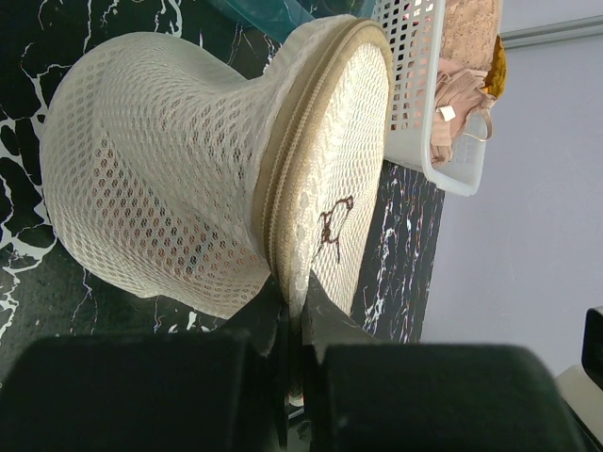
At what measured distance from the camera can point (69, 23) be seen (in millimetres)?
195

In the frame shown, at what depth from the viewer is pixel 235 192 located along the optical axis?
0.337 ft

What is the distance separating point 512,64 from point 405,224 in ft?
1.537

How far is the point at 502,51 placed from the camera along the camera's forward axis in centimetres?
50.4

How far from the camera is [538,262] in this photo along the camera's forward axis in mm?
702

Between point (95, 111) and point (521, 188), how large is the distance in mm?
794

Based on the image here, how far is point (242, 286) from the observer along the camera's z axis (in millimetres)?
129

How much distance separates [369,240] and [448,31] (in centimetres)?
29.1

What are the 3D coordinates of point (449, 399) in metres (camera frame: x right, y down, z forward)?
(0.013, 0.015, 0.032)

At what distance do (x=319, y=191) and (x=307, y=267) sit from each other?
2.0cm

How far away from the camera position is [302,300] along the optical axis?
0.317ft

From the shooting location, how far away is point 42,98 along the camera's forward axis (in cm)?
19.0

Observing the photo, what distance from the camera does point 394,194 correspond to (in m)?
0.566

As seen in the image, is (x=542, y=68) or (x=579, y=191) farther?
(x=542, y=68)

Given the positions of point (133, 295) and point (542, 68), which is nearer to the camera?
point (133, 295)

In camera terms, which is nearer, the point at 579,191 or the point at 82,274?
the point at 82,274

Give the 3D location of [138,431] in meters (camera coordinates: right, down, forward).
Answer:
(-0.013, 0.016, 0.029)

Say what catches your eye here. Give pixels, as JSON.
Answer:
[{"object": "mesh", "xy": [127, 179]}]
